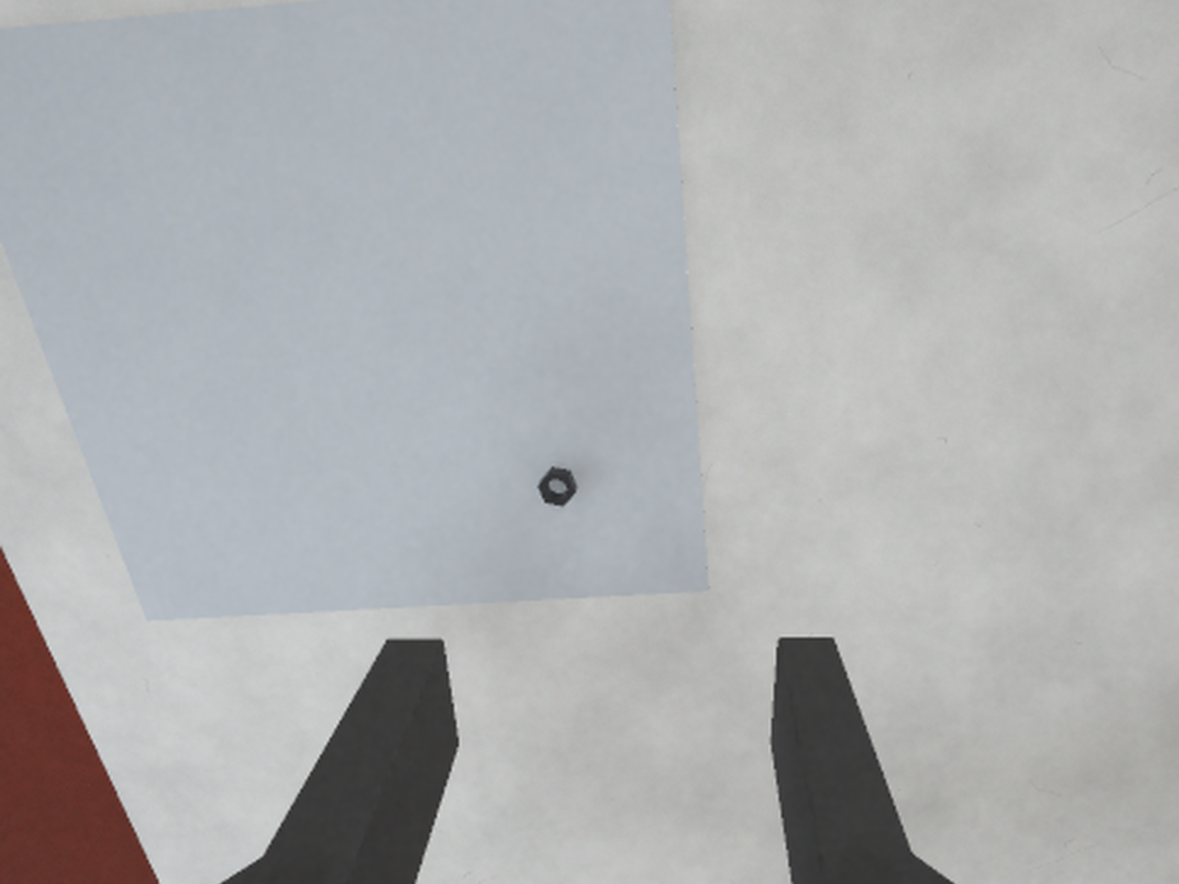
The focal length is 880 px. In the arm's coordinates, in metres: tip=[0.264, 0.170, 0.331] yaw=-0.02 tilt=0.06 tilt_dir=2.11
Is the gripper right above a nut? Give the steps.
Nut: at (557, 477)
Spot straight below the gripper: (668, 348)
Error right in the image ≈ -0.053 m
Error up in the image ≈ -0.060 m
Image right, in the arm's axes = (cos(yaw), sin(yaw)) = (cos(-0.02), sin(-0.02)) = (1.000, -0.020)
Image up, in the arm's axes = (-sin(yaw), cos(yaw)) = (0.020, 1.000)
Move = error right · image right + error up · image up = -0.053 · (1.000, -0.020) + (-0.060) · (0.020, 1.000) = (-0.054, -0.059) m
Goal = tip + move = (0.264, 0.170) + (-0.054, -0.059) = (0.210, 0.111) m
Distance to move = √((-0.054)² + (-0.059)²) = 0.080 m
Lined up (within 0.02 m)? 0.080 ≥ 0.02, so no
